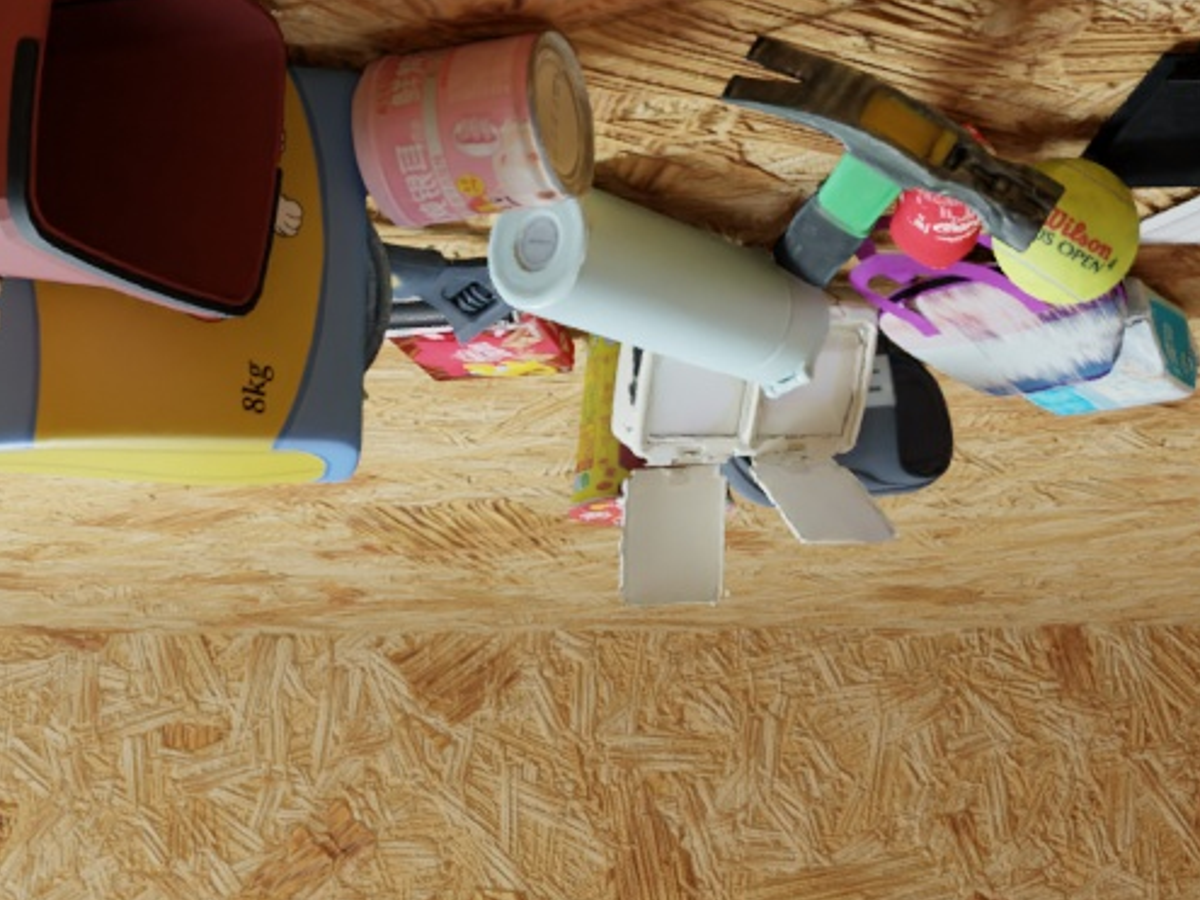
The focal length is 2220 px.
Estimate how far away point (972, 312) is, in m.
1.135
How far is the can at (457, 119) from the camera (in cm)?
85.5
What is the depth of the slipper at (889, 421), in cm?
134.7
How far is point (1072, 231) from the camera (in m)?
0.959
